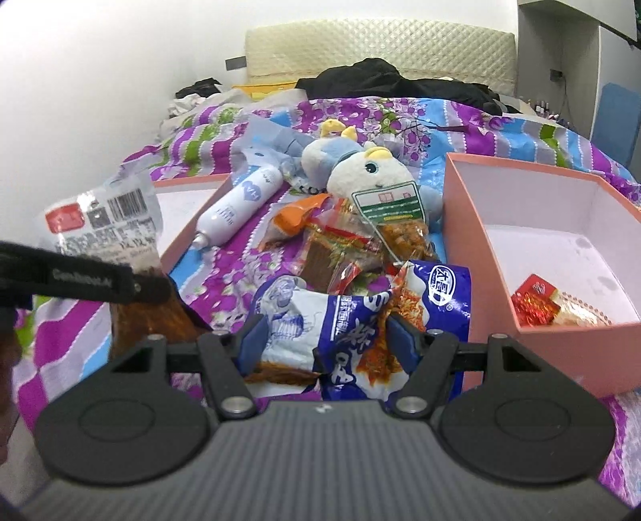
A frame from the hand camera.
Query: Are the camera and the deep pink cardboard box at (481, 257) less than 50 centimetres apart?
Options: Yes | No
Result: Yes
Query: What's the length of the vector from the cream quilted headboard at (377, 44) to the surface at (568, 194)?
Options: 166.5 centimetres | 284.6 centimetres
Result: 166.5 centimetres
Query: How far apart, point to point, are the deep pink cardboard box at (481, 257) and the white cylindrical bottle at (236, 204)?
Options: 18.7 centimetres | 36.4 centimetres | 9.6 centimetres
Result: 36.4 centimetres
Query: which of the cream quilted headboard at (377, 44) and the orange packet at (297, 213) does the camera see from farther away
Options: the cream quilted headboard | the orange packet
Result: the cream quilted headboard
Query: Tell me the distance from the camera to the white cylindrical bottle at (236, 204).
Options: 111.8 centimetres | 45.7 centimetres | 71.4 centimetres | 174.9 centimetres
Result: 45.7 centimetres
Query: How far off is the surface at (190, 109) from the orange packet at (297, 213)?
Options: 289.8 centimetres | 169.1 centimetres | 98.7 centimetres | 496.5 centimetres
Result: 169.1 centimetres
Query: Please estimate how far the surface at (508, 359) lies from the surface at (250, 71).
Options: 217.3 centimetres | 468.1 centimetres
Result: 217.3 centimetres
